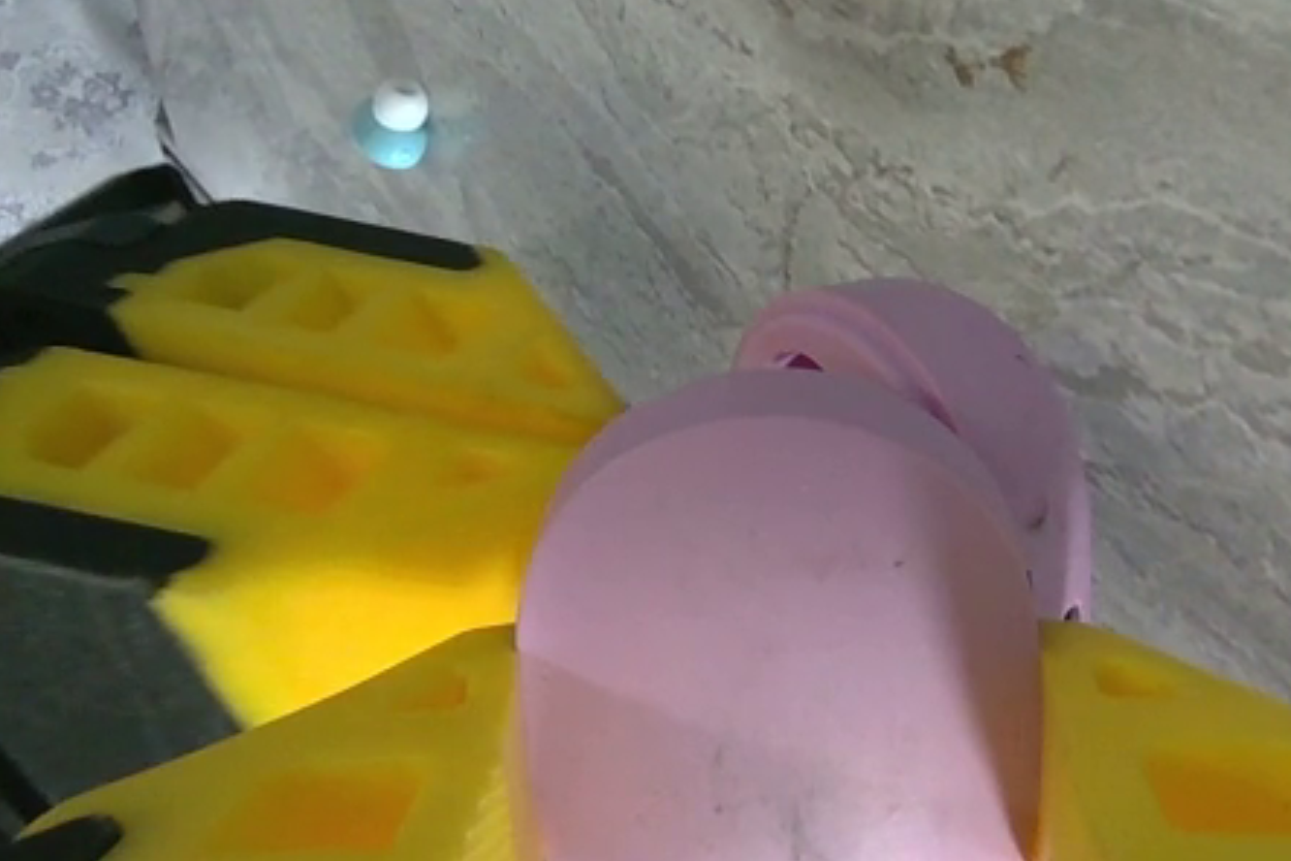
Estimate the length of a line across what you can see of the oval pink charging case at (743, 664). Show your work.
Physical span ≈ 3.8 cm
Opposite edges: (521, 664), (1036, 664)
Span in pixels = 1036 - 521 = 515 px
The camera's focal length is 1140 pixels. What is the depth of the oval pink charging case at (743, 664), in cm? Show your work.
Distance = focal length · physical span / span in pixels = 1140 · 3.8 / 515 = 8.4 cm
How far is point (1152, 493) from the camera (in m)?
0.120
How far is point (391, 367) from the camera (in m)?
0.114
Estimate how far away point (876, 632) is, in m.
0.080
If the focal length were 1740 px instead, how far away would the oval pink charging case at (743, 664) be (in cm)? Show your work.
Distance = focal length · physical span / span in pixels = 1740 · 3.8 / 515 = 12.8 cm
